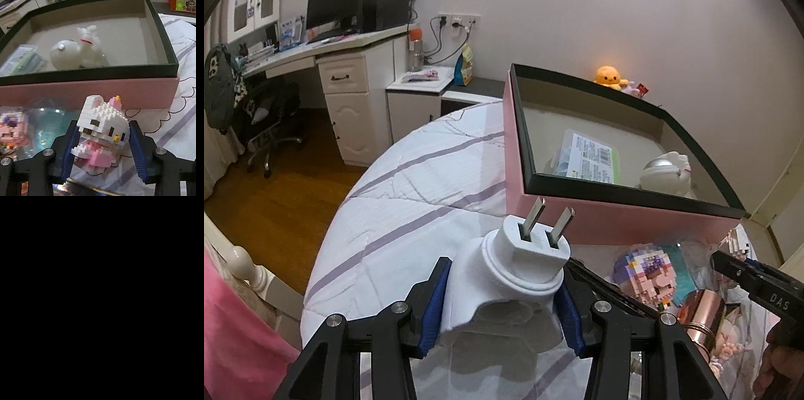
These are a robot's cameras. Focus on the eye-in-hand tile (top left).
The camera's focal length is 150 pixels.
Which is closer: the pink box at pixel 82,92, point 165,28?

The pink box at pixel 82,92

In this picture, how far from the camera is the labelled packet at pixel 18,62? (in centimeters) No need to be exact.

19 centimeters

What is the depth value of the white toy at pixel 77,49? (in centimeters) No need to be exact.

16 centimeters

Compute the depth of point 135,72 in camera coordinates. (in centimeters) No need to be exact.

11 centimeters

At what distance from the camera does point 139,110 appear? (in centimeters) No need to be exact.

15 centimeters

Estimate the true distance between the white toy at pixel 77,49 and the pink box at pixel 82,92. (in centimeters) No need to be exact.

5 centimeters

